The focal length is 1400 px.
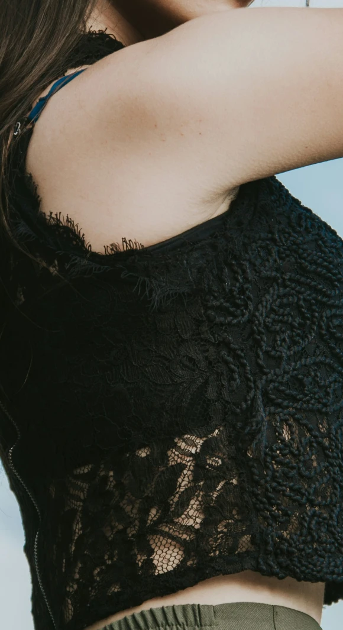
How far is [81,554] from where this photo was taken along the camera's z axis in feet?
4.32

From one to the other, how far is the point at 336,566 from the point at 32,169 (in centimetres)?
50

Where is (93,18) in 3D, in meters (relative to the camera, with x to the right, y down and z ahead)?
(-0.09, -0.35, 1.67)

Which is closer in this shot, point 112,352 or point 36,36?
point 112,352

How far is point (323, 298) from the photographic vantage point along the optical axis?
55.5 inches

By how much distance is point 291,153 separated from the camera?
4.50ft

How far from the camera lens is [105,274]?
1.34 meters

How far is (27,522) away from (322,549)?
376 millimetres

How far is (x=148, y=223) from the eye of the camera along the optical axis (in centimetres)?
134

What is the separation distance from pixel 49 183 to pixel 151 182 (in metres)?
0.12

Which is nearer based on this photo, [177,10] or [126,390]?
[126,390]

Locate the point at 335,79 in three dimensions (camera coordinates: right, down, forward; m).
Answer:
(0.16, -0.23, 1.36)

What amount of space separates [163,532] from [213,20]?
0.49 metres

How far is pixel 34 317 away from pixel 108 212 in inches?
5.4

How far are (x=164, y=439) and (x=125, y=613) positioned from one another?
16cm

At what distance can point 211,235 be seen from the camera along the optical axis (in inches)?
53.3

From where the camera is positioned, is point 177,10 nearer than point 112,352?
No

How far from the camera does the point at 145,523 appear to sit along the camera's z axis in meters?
1.27

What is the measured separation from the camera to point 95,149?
4.50 feet

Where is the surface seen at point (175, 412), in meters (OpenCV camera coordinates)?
(0.00, 0.09, 1.28)

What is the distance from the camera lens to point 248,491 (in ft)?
4.15
